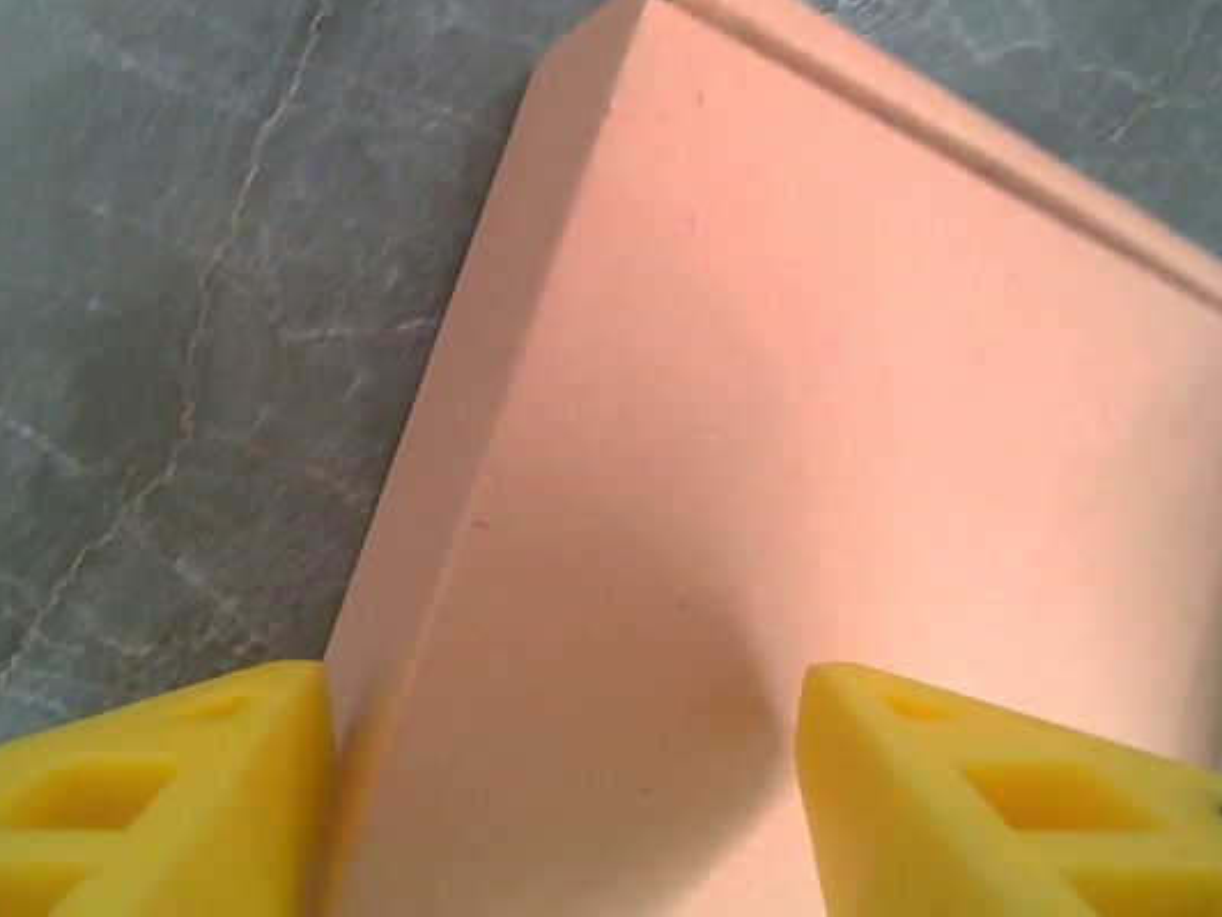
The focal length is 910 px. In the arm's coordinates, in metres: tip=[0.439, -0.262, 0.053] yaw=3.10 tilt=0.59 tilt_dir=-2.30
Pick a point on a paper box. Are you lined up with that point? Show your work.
Paper box: pixel (809, 375)
Spot straight below the gripper: (563, 702)
Offset right in the image ≈ 0.028 m
Offset up in the image ≈ 0.033 m
Image right, in the arm's axes = (cos(yaw), sin(yaw)) = (cos(3.10), sin(3.10)) = (-0.999, 0.042)
Image up, in the arm's axes = (-sin(yaw), cos(yaw)) = (-0.042, -0.999)
Move = offset right · image right + offset up · image up = 0.028 · (-0.999, 0.042) + 0.033 · (-0.042, -0.999) = (-0.029, -0.032) m
Target = tip + move = (0.439, -0.262) + (-0.029, -0.032) = (0.410, -0.294) m
Length of the move = √((-0.029)² + (-0.032)²) = 0.043 m
Lined up (within 0.02 m)? 0.043 ≥ 0.02, so no
